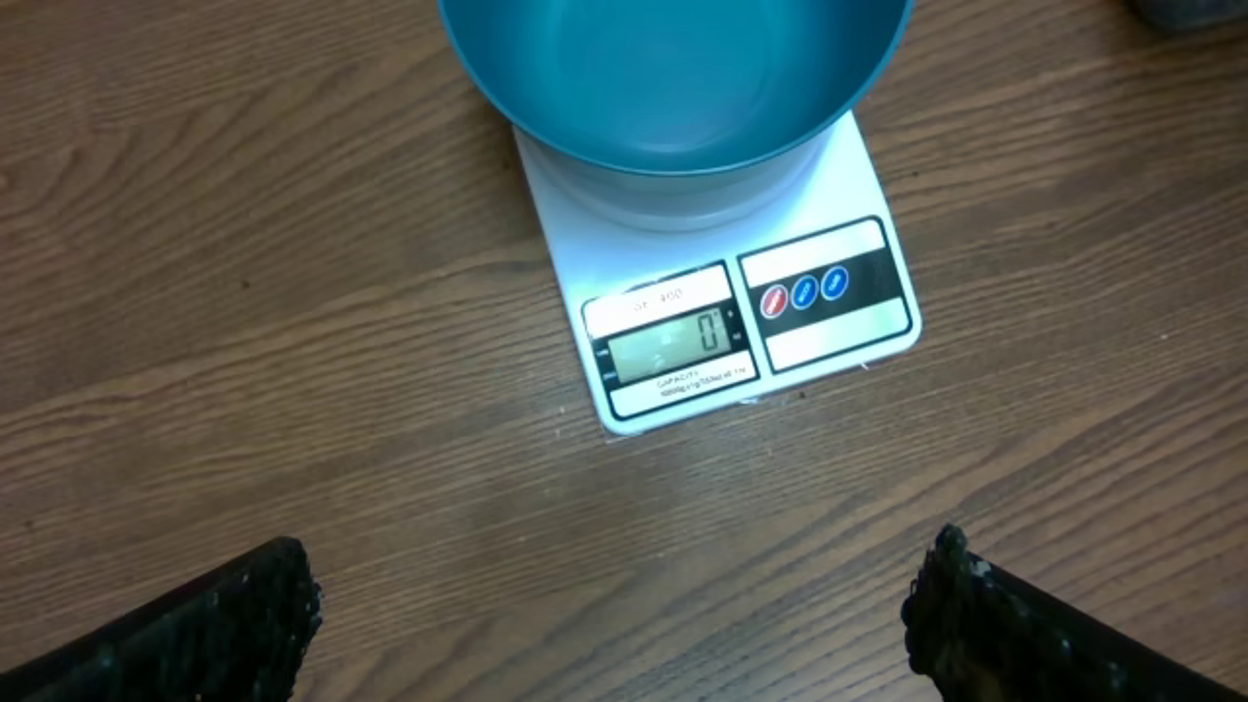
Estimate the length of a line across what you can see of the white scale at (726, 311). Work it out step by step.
Real size ≈ 14.9 cm
Edges: (563, 286), (881, 194)
Size in the image = √((881 − 563)² + (286 − 194)²) = 331 px
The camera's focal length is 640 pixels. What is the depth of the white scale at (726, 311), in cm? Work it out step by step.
Depth = focal length × real size / size in the image = 640 × 14.9 / 331 = 28.8 cm
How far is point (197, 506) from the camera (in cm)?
29.3
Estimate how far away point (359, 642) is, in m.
0.28
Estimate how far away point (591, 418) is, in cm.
29.6
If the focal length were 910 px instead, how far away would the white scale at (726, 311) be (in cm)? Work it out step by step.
Depth = focal length × real size / size in the image = 910 × 14.9 / 331 = 41.0 cm
